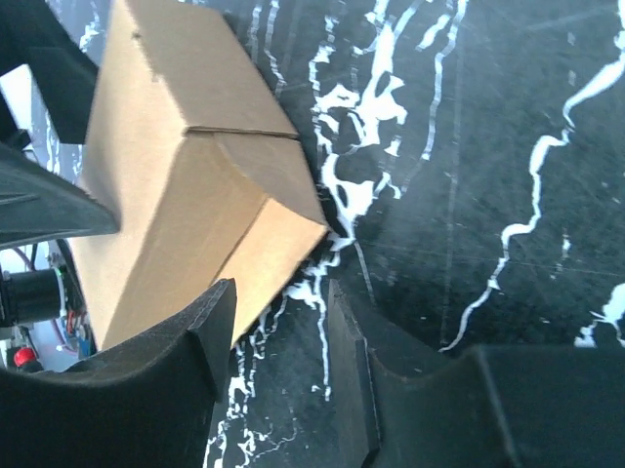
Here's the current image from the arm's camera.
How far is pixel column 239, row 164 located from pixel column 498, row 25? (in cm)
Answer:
The distance separating pixel column 239, row 164 and pixel column 498, row 25 is roughly 8.9 centimetres.
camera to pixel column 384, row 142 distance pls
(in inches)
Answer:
The distance between the lens and pixel column 384, row 142 is 5.8 inches.
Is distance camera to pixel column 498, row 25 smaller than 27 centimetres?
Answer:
Yep
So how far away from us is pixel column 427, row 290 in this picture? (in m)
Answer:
From the viewpoint of this photo, pixel column 427, row 290 is 0.141 metres away.
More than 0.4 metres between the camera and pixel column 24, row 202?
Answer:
Nope
